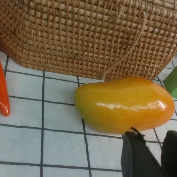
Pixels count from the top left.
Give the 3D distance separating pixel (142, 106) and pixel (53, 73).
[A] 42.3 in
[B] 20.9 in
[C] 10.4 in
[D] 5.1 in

D

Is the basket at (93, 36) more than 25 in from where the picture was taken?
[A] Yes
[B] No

B

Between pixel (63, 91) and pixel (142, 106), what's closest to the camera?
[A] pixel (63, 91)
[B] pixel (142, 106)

B

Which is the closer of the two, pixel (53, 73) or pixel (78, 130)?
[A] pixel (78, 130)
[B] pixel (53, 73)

A

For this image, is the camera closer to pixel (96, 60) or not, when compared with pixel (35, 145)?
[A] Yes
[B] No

B

